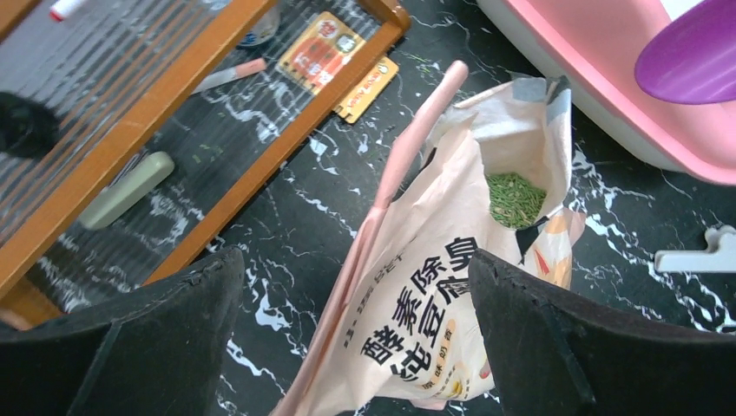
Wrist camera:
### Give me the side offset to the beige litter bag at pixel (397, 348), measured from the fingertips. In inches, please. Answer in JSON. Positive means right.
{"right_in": 0.9}

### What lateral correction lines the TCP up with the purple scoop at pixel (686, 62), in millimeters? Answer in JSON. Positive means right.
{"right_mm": 144}

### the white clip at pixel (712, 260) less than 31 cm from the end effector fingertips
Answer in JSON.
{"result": false}

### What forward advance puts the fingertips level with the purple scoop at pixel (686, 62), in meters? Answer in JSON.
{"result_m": 0.072}

